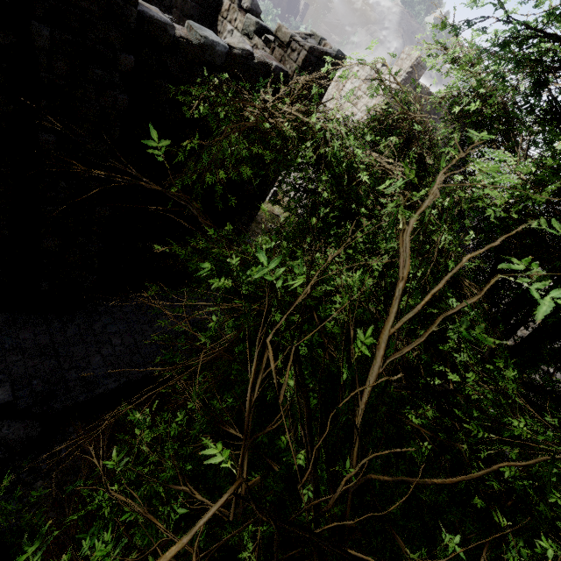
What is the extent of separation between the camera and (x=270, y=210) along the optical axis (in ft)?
70.7

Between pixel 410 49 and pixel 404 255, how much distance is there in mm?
21544

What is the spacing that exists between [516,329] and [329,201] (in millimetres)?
5176

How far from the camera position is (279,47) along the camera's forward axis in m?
7.14

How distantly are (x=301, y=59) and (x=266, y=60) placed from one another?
87 cm

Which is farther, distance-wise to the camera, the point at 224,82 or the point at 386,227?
the point at 224,82

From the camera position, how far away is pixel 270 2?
216 ft

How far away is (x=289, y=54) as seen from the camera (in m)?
6.96

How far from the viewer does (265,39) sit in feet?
25.9

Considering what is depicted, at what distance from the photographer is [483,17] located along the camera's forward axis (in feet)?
7.14

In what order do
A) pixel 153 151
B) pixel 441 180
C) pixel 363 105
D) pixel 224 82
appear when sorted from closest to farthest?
pixel 441 180 < pixel 153 151 < pixel 224 82 < pixel 363 105

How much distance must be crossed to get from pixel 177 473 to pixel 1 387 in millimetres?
8739

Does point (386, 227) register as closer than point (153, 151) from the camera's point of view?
No

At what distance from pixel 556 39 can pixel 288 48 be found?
21.7ft

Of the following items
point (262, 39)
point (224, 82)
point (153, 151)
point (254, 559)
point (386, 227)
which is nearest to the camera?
point (254, 559)

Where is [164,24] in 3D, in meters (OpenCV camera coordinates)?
(-2.11, -4.64, 5.10)

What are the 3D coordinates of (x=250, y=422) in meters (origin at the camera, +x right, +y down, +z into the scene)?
(-0.15, 0.68, 1.35)

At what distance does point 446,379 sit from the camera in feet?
11.3

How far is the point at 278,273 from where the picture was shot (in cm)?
109

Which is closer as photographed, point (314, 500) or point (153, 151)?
point (314, 500)

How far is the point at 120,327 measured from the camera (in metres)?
9.23

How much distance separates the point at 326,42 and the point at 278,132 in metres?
6.40

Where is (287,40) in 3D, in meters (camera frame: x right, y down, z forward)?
(0.16, -5.91, 6.91)
